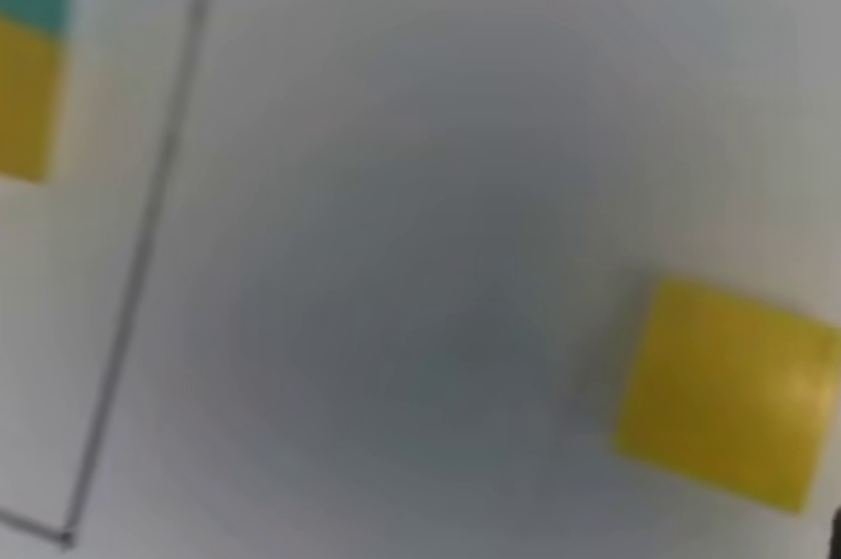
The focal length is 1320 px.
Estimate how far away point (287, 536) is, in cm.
33.0
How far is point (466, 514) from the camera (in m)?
0.318
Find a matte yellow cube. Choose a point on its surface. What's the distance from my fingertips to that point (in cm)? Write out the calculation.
Where the fingertips would meet: pixel (354, 553), depth ≈ 12.4 cm
Matte yellow cube: pixel (739, 376), depth ≈ 27.2 cm
Forward = object depth − fingertip depth = 27.2 − 12.4 = 14.8 cm
Right of the fingertips ≈ 8.3 cm
Down from the fingertips ≈ 0.0 cm
Straight-line distance = √(forward² + right² + down²) = √(14.8² + 8.3² + 0.0²) = 17.0 cm
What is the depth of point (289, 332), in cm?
32.7
